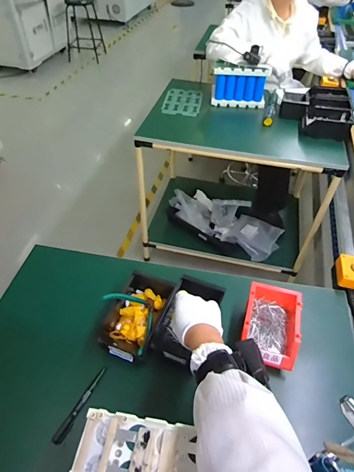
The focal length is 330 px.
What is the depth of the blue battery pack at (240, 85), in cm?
150.1
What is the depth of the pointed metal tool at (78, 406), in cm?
61.3
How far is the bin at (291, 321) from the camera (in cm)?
68.1
